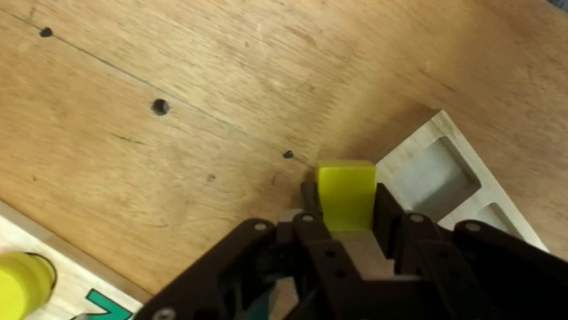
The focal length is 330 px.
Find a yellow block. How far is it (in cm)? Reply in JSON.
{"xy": [346, 176], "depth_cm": 15.4}
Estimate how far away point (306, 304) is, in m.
0.086
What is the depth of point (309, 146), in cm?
18.9
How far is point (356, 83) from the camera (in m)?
0.184
